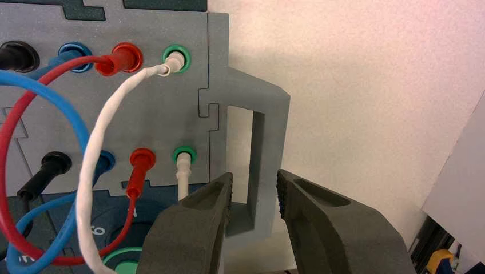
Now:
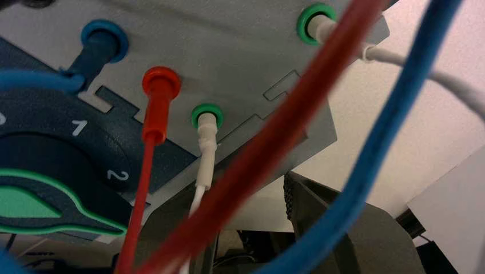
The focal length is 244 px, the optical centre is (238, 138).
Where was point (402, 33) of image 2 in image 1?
[295, 64]
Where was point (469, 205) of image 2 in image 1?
[478, 193]
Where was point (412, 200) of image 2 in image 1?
[424, 203]
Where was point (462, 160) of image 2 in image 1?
[450, 147]
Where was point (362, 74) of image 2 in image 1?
hidden
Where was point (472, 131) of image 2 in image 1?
[436, 117]
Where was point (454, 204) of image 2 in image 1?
[464, 196]
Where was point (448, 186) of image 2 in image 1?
[451, 179]
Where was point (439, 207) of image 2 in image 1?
[452, 204]
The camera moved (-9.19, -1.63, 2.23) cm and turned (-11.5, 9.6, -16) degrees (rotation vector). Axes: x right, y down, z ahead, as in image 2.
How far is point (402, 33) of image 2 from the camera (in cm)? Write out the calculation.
Same point in image 1: (295, 64)
Lens distortion: small
Corrected for the turn = (295, 64) rotated by (11.5, -9.6, 16) degrees = (282, 25)
Parallax in x = 282 - 402 = -120 px
Pixels from centre = 282 - 238 = 44 px
Depth = (focal length * move right - pixels from centre * move ahead) / parallax = (244 * (-9.19) - 44 * 2.23) / (-120) = (-2242.36 - 98.12) / (-120) = -2340.48 / (-120) = 19.5 cm
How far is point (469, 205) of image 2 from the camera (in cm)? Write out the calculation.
Same point in image 1: (478, 193)
Lens distortion: small
Corrected for the turn = (478, 193) rotated by (11.5, -9.6, 16) degrees = (388, 188)
Parallax in x = 388 - 469 = -81 px
Pixels from centre = 388 - 238 = 150 px
Depth = (focal length * move right - pixels from centre * move ahead) / parallax = (244 * (-9.19) - 150 * 2.23) / (-81) = (-2242.36 - 334.5) / (-81) = -2576.86 / (-81) = 31.8 cm
